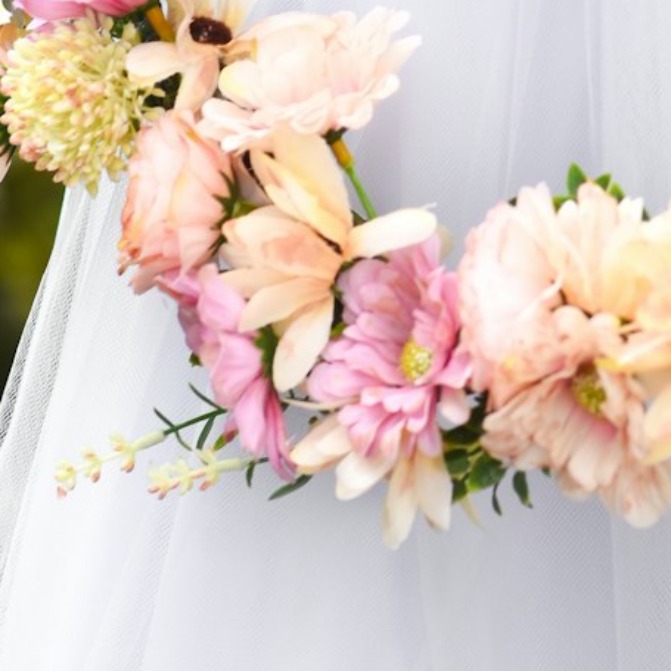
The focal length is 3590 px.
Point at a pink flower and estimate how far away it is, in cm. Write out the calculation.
Position in the image: (562, 345)
Endpoints: (522, 190), (624, 518)
Span in pixels = √((624 − 522)² + (518 − 190)²) = 343 px
Actual span ≈ 7.7 cm
Depth = focal length × actual span ÷ span in pixels = 3590 × 7.7 ÷ 343 = 80.6 cm
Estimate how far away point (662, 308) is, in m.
0.787
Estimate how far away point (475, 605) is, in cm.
88.0
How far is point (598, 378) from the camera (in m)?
0.801
